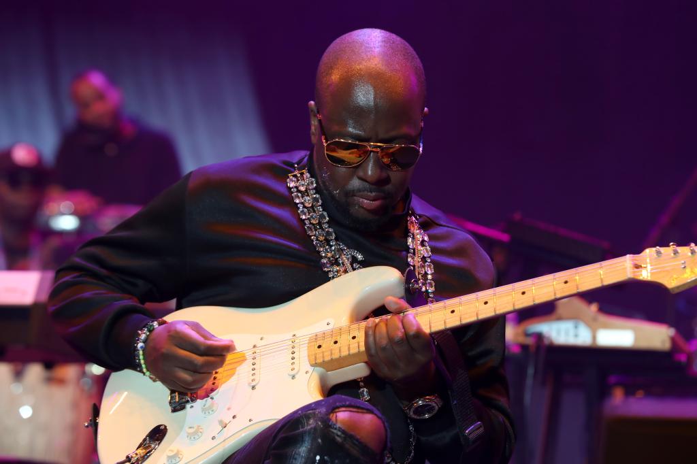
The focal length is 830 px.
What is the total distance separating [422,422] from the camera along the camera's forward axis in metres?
2.55

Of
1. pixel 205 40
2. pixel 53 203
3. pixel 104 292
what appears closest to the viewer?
pixel 104 292

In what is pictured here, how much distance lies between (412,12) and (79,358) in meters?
3.66

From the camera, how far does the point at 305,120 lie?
6.86 m

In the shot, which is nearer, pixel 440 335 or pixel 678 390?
pixel 440 335

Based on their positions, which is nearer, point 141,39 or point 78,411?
point 78,411

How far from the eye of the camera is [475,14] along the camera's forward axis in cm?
648

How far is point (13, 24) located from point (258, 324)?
594 cm

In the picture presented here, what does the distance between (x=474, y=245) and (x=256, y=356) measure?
0.92 m

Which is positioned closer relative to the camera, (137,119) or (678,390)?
(678,390)

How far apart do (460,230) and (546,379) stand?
1878mm

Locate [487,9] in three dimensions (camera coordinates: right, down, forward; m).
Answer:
(1.07, -1.73, 6.46)

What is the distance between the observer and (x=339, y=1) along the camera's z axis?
657 cm

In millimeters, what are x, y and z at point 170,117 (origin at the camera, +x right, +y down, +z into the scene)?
(-1587, -1022, 7441)

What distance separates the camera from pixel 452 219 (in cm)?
345

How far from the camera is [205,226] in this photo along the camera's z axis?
9.64ft

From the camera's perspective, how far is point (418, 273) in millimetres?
2840

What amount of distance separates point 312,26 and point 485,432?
15.6 feet

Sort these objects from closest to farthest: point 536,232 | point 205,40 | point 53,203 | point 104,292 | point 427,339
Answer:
point 427,339
point 104,292
point 536,232
point 53,203
point 205,40

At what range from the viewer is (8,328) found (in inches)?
159

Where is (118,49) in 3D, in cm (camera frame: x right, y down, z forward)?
(-206, -164, 748)

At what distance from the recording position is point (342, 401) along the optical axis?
2.09 m

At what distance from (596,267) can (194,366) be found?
1.20 m
